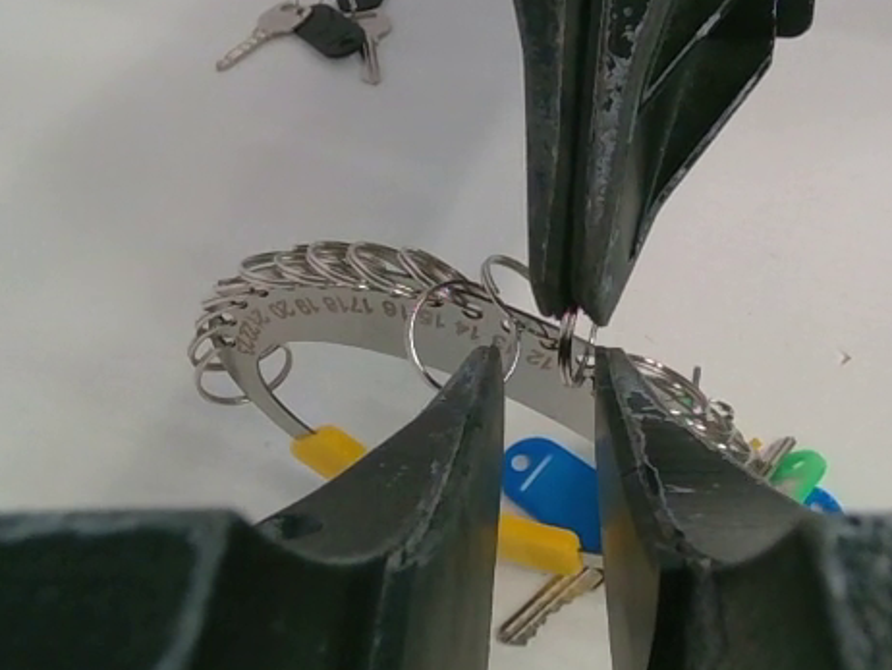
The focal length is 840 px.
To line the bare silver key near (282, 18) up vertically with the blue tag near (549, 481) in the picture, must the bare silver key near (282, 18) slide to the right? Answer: Yes.
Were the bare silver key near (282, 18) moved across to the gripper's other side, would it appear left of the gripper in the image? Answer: No.
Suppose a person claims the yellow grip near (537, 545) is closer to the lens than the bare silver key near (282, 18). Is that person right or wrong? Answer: Right.
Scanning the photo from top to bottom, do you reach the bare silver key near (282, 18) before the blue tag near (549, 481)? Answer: Yes.
